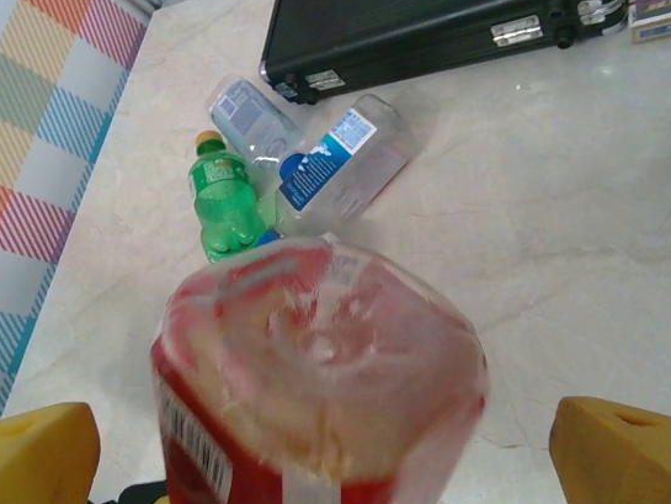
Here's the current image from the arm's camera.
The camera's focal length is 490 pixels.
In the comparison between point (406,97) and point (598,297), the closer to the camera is point (598,297).
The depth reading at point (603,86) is 33.9 cm.
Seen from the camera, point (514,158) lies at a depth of 35.9 cm.
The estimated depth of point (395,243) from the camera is 39.2 cm.
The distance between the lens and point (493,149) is 37.0 cm.
